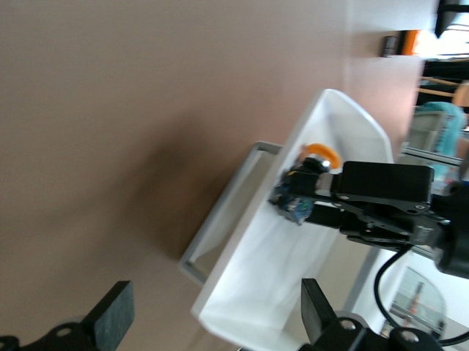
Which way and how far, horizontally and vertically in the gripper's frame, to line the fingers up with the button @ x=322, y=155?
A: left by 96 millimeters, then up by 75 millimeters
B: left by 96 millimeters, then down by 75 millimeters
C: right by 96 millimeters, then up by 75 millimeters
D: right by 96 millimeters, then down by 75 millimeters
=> C
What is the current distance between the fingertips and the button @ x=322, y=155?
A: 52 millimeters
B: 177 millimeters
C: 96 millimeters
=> B
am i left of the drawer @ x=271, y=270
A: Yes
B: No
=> A
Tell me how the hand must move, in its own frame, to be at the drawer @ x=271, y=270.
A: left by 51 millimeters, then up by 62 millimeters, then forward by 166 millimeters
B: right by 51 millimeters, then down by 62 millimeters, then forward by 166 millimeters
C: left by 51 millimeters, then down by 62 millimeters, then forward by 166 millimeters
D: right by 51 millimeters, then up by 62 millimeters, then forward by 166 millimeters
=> B
